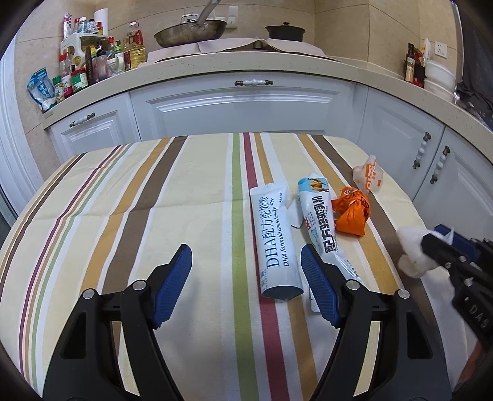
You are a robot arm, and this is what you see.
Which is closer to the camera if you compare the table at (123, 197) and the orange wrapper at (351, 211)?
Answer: The orange wrapper.
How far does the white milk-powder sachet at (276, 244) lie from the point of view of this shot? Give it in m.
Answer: Approximately 0.138m.
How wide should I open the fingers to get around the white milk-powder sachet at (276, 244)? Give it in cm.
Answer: Approximately 2.9cm.
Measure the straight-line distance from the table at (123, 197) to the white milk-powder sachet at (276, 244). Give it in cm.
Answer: Approximately 21.6cm.
